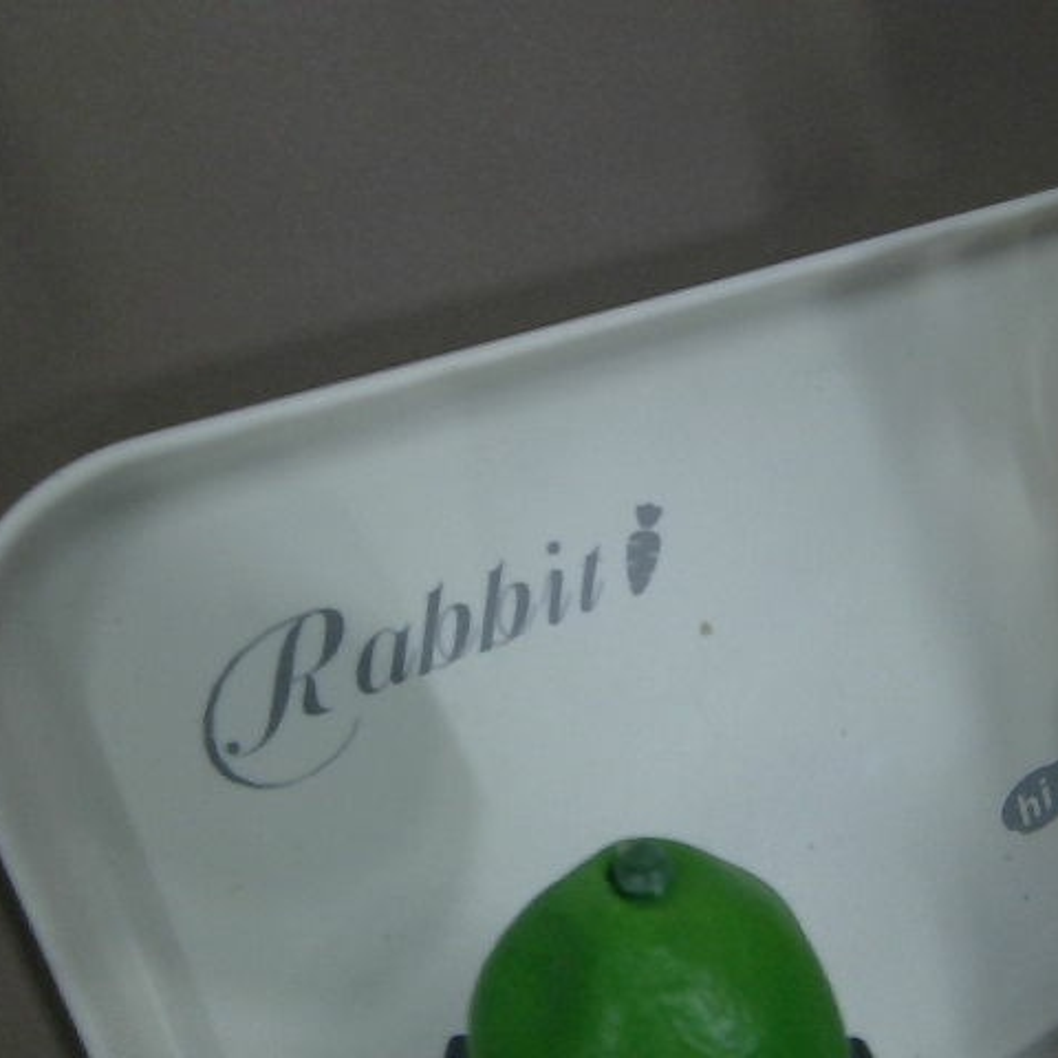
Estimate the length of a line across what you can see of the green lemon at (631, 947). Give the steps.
Physical size ≈ 4.6 cm
Opposite edges: (494, 947), (810, 947)
Apparent size = 810 - 494 = 316 px
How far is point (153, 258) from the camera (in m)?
0.153
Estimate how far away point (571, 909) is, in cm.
13.9
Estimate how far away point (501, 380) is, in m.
0.175
